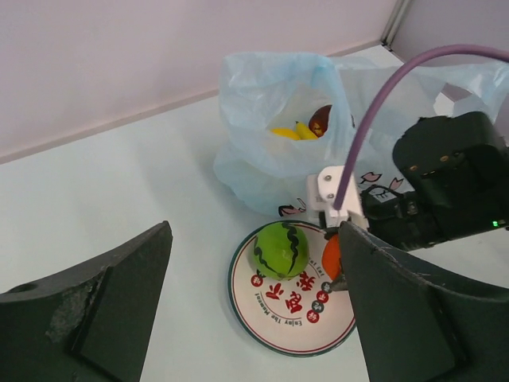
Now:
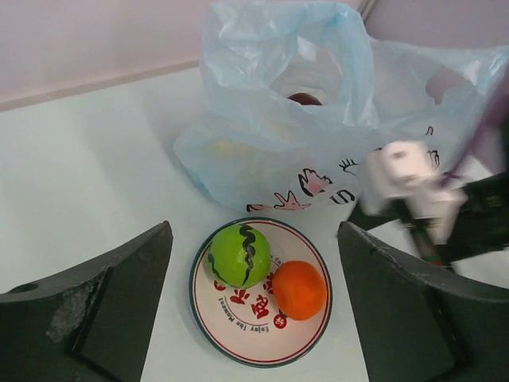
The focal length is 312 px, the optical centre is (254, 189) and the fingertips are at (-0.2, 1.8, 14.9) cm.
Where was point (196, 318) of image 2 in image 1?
[234, 311]
